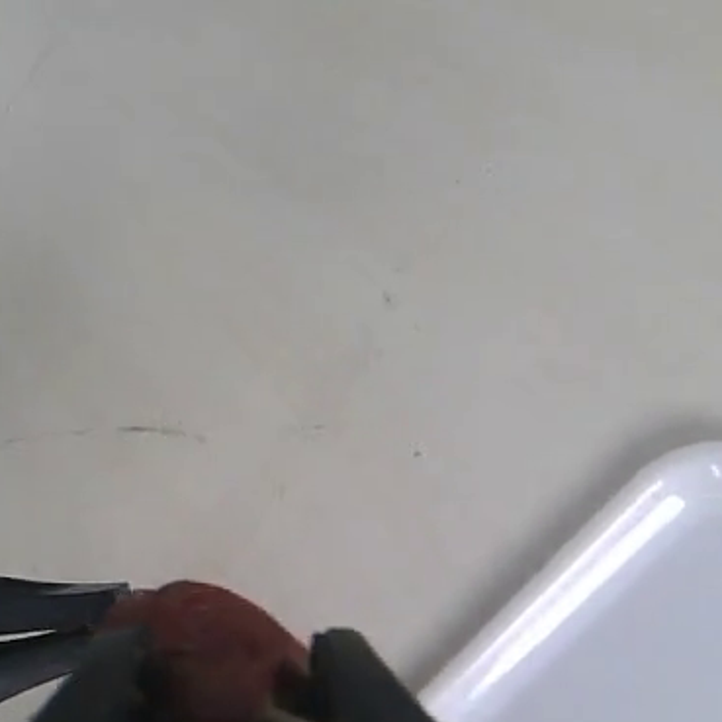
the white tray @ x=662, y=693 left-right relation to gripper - Right.
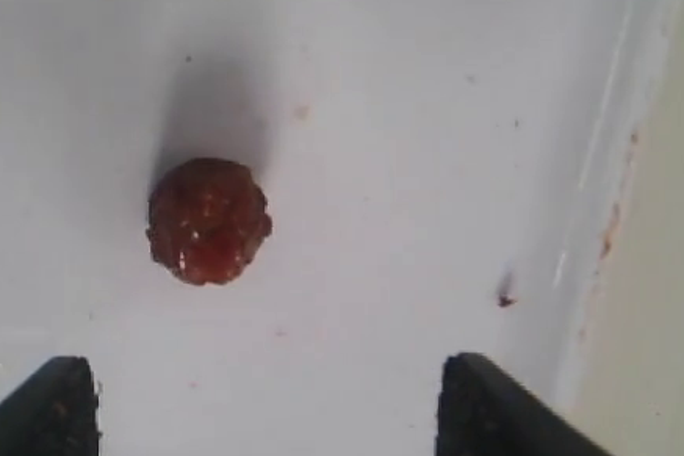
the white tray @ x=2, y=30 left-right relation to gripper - Left.
